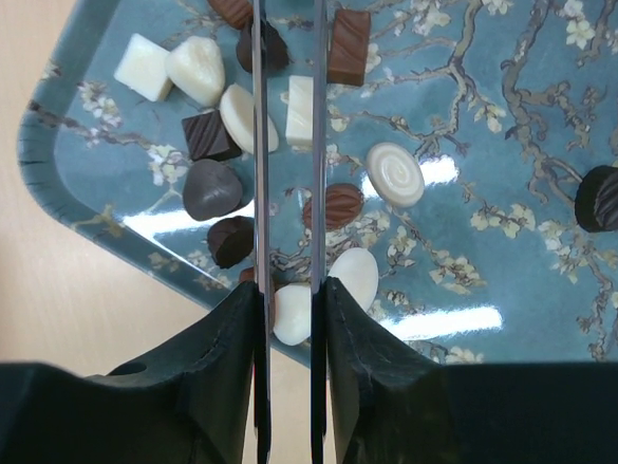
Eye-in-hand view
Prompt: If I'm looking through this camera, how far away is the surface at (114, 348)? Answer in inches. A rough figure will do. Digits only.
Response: 10

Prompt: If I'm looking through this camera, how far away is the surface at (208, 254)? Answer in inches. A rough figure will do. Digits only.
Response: 10

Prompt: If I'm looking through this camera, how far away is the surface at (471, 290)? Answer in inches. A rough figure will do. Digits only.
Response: 9

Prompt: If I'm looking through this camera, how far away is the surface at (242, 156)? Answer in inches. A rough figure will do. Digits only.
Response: 9

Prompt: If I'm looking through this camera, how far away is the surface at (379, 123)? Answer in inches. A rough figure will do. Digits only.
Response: 9

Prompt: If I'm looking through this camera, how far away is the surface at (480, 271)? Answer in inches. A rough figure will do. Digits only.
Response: 9

